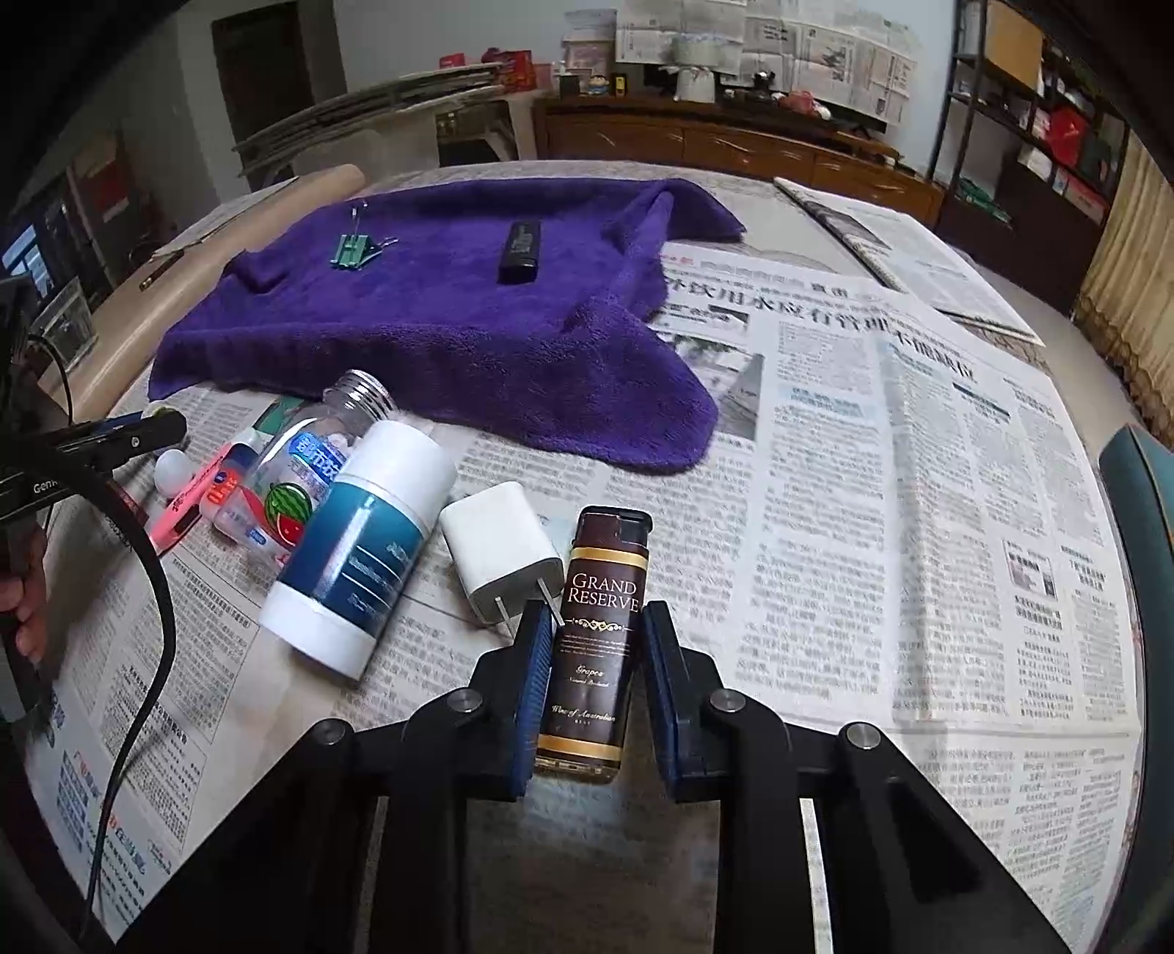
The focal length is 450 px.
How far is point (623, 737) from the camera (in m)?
0.10
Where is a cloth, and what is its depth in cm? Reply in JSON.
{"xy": [556, 362], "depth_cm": 14.9}
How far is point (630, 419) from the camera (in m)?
0.16
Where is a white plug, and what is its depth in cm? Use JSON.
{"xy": [507, 561], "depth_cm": 11.5}
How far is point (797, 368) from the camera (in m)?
0.19
